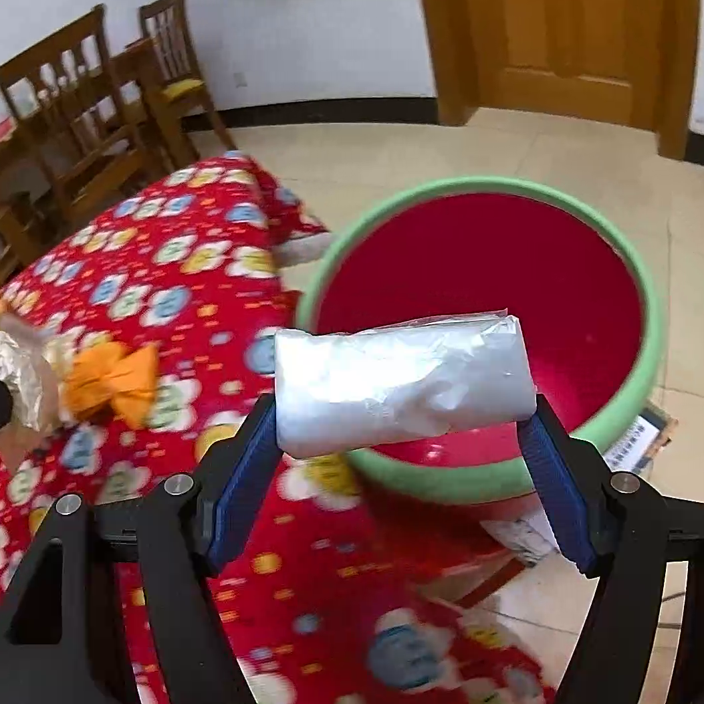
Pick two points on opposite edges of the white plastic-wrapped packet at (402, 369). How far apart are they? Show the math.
True size ~ 3.0 cm
Endpoints: (399, 325), (408, 440)
Apparent size = sqrt((408 - 399)**2 + (440 - 325)**2) = 115 px
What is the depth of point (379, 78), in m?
1.589
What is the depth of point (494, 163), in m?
1.356
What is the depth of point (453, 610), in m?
0.191
